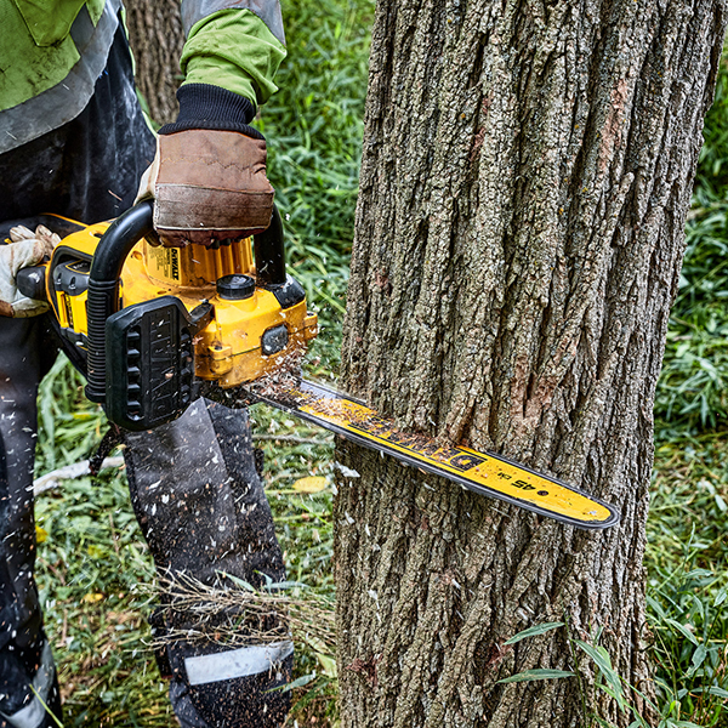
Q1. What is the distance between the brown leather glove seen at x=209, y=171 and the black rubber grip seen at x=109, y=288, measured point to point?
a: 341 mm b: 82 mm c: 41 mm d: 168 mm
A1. d: 168 mm

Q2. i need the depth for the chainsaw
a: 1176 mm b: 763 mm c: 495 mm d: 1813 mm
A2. a: 1176 mm

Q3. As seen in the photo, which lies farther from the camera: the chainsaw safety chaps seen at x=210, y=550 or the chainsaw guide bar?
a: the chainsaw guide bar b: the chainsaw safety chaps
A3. b: the chainsaw safety chaps

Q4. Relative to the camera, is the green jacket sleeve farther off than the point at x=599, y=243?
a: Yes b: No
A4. a: Yes

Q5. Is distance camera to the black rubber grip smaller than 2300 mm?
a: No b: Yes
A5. b: Yes

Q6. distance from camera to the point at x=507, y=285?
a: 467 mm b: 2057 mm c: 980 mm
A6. c: 980 mm

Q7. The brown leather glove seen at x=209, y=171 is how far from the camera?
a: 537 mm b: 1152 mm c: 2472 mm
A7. b: 1152 mm

